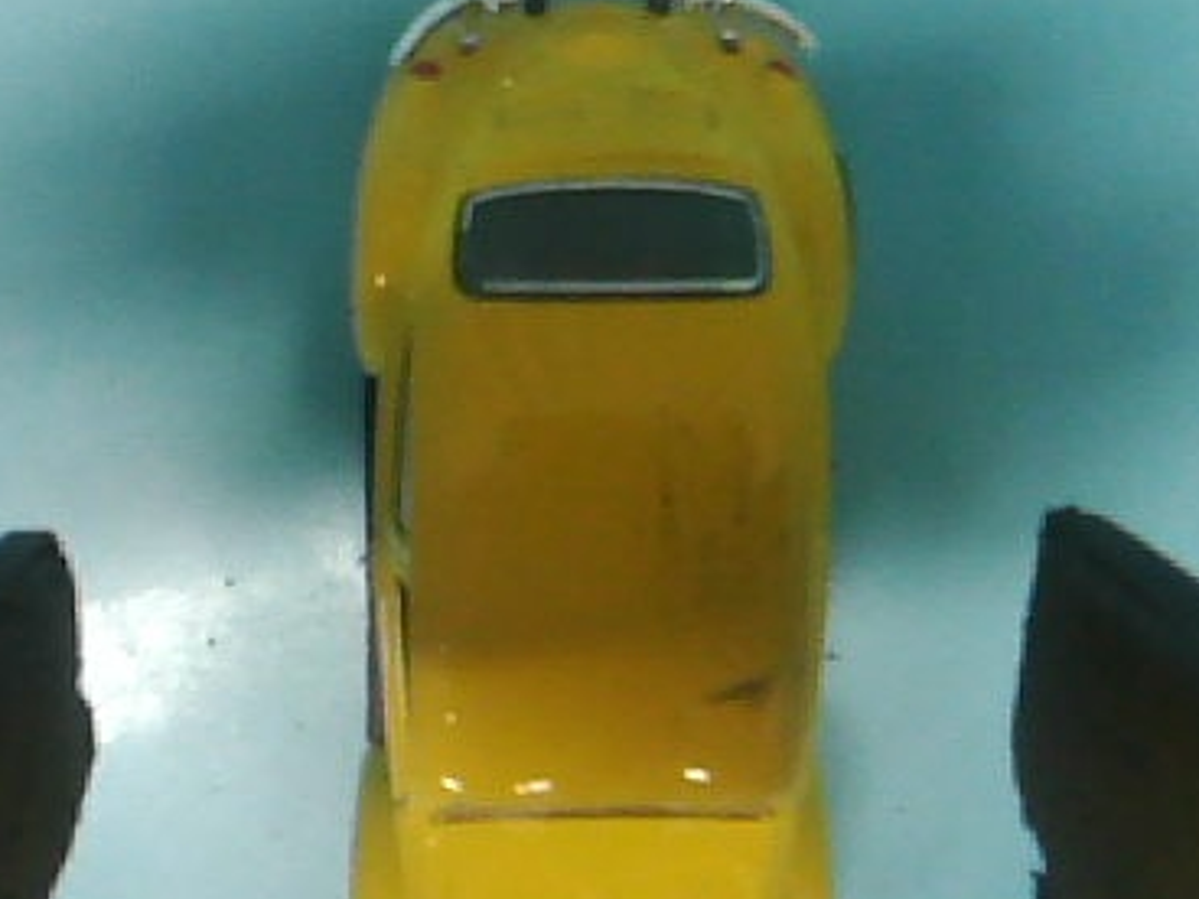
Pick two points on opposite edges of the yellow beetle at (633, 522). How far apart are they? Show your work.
Physical size: about 3.7 cm
Opposite edges: (365, 521), (827, 523)
Apparent size = sqrt((827 - 365)^2 + (523 - 521)^2) = 462 px
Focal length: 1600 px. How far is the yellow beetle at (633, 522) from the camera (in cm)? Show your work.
Depth = focal length * physical size / apparent size = 1600 * 3.7 / 462 = 12.8 cm
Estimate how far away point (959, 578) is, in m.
0.166
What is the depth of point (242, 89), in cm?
15.8
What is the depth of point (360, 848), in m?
0.143
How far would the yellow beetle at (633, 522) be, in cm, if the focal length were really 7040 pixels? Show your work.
Depth = focal length * physical size / apparent size = 7040 * 3.7 / 462 = 56.4 cm
